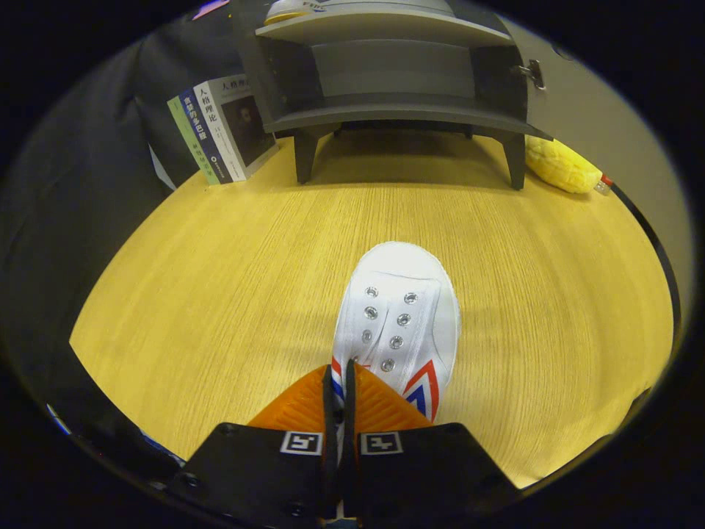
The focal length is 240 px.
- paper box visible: No
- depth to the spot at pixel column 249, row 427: 6cm
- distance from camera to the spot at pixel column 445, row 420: 13cm
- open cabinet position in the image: column 393, row 110
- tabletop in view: Yes
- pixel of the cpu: Cpu not found
